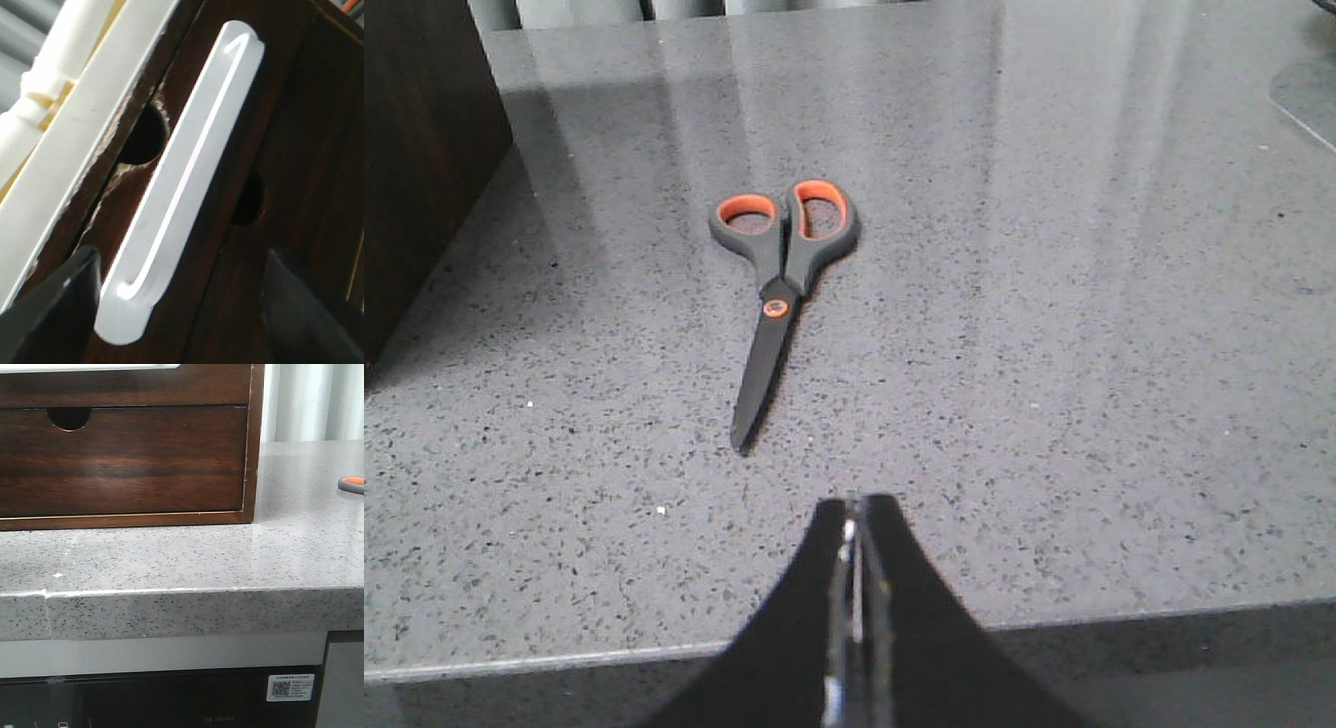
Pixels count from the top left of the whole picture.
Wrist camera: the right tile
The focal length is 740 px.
Measured left/right from the fingertips, the scissors at (775, 289) sits 3.5 cm to the left.
